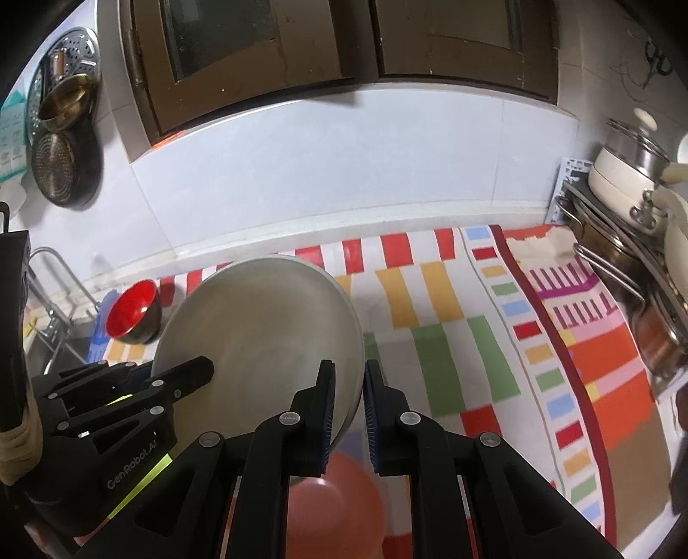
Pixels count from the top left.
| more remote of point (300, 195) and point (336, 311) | point (300, 195) |
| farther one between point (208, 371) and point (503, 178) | point (503, 178) |
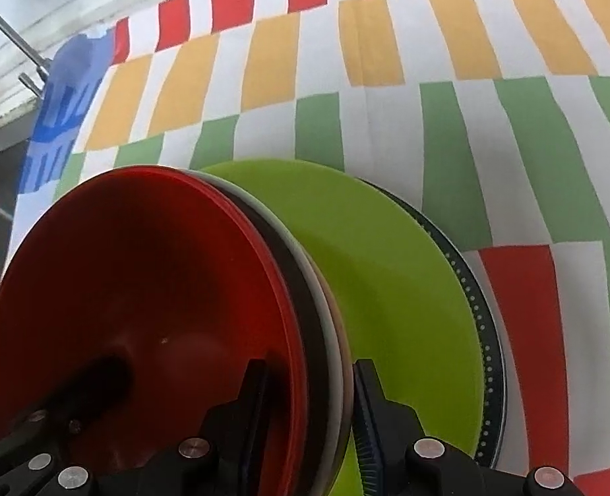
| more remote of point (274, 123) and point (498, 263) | point (274, 123) |
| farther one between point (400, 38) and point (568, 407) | point (400, 38) |
